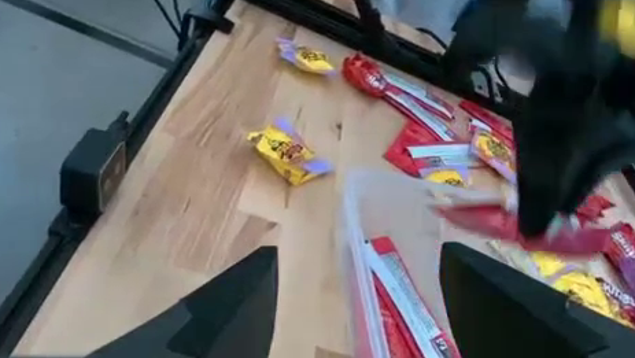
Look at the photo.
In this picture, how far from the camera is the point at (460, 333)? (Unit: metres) 0.09 m
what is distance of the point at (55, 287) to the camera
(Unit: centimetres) 28 cm
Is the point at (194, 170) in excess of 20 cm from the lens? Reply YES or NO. YES
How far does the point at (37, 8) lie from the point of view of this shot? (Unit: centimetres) 173 cm
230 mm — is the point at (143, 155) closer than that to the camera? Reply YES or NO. NO
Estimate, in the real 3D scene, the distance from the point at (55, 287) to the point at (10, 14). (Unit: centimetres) 180 cm
